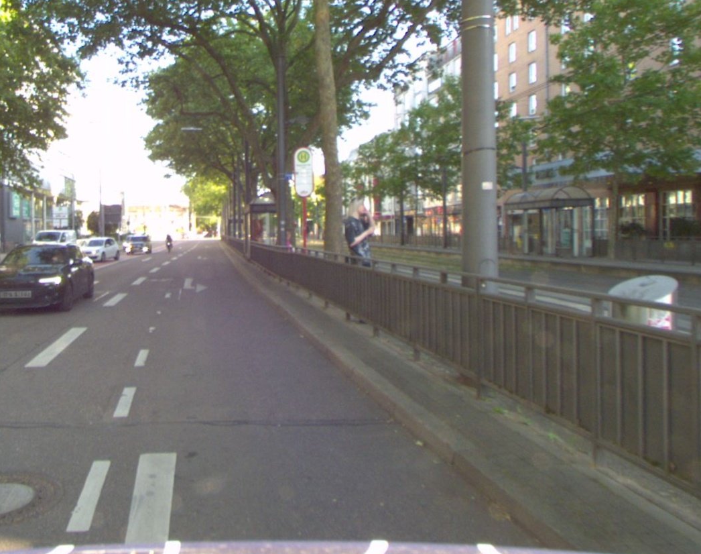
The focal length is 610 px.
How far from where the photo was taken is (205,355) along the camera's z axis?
8149 millimetres

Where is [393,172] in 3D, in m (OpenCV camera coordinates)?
(2.74, -8.25, 50.77)

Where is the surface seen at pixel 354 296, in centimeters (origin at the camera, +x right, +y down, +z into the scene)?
(-6, 28, 901)

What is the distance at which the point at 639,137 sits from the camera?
85.5 feet

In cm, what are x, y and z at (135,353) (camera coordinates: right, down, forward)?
(-300, 109, 811)

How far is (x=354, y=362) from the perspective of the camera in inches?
288

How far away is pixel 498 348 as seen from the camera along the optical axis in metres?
5.09

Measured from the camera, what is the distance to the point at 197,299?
1472 centimetres

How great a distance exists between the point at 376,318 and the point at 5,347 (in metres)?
5.46

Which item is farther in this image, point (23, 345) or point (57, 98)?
point (57, 98)

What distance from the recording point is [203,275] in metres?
22.5

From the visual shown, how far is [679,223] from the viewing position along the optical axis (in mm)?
42102

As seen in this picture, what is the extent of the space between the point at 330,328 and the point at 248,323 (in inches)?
77.4

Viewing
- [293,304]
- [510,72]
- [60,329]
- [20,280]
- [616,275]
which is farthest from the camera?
[510,72]

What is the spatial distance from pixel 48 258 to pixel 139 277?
25.0ft

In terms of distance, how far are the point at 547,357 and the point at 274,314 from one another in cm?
798

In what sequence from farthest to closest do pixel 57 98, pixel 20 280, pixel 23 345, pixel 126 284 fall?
1. pixel 57 98
2. pixel 126 284
3. pixel 20 280
4. pixel 23 345

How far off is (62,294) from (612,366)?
32.4ft

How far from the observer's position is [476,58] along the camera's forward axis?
5480 mm

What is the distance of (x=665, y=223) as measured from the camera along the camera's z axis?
4564cm

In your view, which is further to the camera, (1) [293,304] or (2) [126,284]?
(2) [126,284]

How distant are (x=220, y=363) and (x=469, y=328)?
3.40m

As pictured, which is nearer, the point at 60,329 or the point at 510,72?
the point at 60,329
